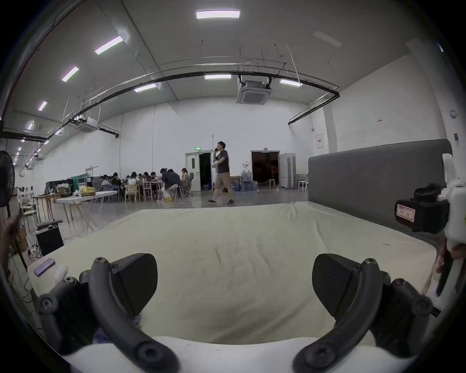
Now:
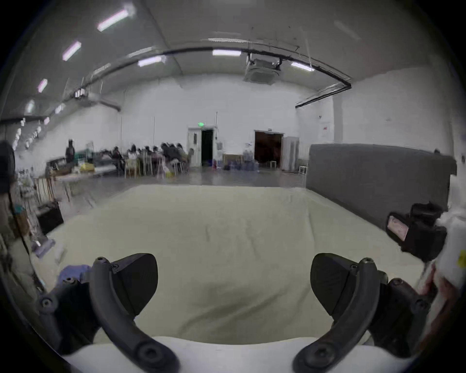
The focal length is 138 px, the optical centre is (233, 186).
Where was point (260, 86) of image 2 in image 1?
[252, 106]
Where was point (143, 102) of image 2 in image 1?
[141, 128]
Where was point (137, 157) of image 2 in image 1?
[137, 183]
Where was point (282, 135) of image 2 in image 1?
[278, 152]
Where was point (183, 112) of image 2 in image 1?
[180, 137]
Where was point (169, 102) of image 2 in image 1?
[165, 127]
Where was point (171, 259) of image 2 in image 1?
[179, 282]
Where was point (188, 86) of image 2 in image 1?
[183, 111]
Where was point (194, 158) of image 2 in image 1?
[193, 182]
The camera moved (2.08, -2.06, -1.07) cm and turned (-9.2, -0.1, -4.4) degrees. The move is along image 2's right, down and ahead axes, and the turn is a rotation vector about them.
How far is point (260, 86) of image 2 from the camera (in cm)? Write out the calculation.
Match in image 1: (252, 106)
Lens distortion: too large to triangulate
Depth by eye ≈ 613.1 cm
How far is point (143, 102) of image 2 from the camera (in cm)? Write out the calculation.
Match in image 1: (141, 128)
Lens distortion: too large to triangulate
Depth by eye ≈ 578.8 cm
